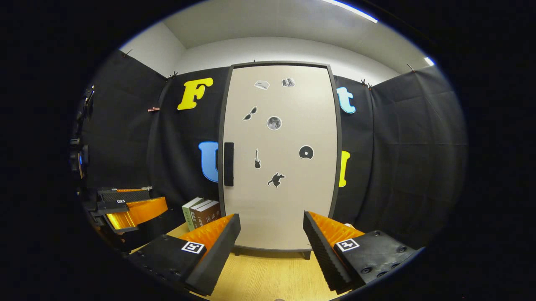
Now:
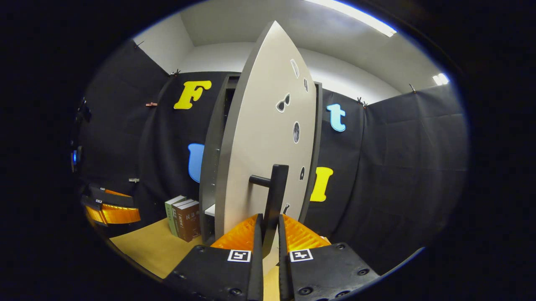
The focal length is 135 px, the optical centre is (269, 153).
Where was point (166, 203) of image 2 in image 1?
[184, 207]
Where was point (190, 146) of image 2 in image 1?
[200, 145]
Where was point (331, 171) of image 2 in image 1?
[347, 154]
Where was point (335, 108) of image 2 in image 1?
[342, 90]
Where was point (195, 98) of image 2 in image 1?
[198, 97]
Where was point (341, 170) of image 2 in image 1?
[357, 152]
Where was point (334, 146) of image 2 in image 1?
[347, 128]
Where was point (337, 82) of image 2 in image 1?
[339, 66]
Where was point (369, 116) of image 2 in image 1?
[376, 96]
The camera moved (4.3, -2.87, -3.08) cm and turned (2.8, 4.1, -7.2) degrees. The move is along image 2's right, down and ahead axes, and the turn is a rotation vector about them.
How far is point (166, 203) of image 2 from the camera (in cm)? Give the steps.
In image 1: (184, 207)
Lens distortion: too large to triangulate
Depth by eye ≈ 49.9 cm
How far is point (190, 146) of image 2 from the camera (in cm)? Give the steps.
In image 1: (200, 145)
Lens distortion: too large to triangulate
Depth by eye ≈ 85.3 cm
